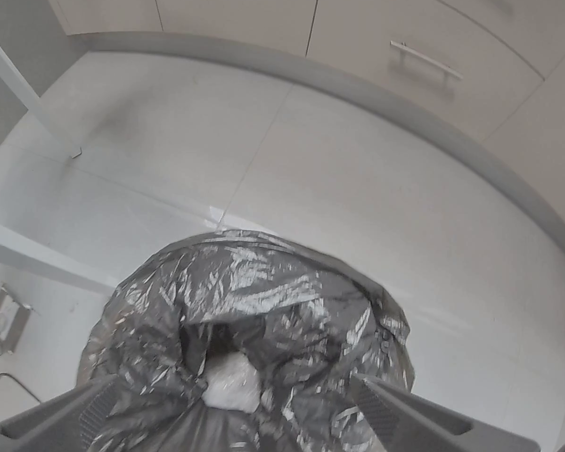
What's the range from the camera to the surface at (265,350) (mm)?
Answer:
Approx. 170 millimeters
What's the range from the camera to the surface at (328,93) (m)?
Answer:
Approx. 0.64 meters
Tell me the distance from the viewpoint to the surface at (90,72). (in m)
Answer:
Approx. 0.58 meters
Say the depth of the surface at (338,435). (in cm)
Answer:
Approx. 12 centimeters
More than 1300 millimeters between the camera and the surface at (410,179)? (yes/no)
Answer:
No
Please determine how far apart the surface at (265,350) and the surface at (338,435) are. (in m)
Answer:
Approx. 0.08 meters
